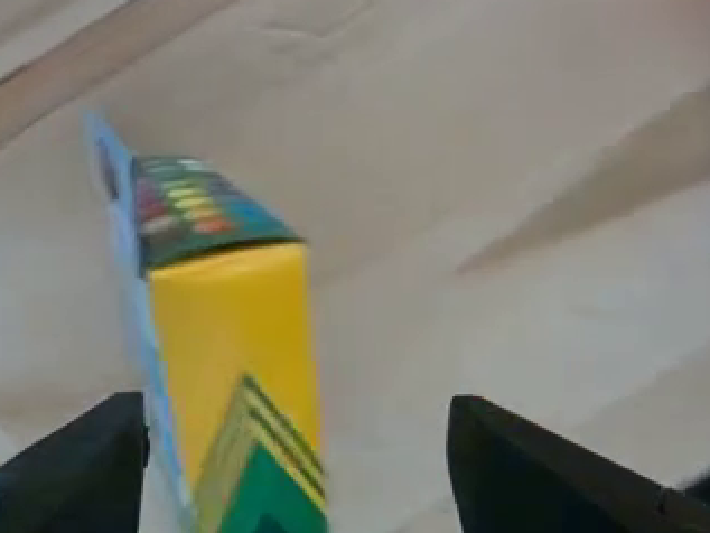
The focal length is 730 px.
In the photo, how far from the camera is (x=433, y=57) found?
0.630 ft

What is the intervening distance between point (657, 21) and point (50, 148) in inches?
6.34

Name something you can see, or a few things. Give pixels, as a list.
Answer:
- yellow-green crayon box [229, 433]

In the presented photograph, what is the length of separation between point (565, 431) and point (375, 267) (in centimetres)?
9.2

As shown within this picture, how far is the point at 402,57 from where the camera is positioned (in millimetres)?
189

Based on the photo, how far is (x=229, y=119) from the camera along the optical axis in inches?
7.10

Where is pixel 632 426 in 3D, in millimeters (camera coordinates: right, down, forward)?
(91, 54, 255)

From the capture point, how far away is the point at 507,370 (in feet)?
0.762

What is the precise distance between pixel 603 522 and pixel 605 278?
168mm

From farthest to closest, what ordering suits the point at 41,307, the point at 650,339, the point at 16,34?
1. the point at 650,339
2. the point at 41,307
3. the point at 16,34

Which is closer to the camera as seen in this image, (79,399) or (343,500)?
(79,399)

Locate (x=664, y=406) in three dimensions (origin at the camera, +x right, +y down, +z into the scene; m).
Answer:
(0.101, 0.047, 0.256)

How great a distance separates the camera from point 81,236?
177 mm

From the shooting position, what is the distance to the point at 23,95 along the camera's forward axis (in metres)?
0.162

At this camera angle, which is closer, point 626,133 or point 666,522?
point 666,522

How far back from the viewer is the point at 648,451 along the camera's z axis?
0.262 metres

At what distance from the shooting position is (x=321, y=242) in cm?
19.9

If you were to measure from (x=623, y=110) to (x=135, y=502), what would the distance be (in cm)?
17.5
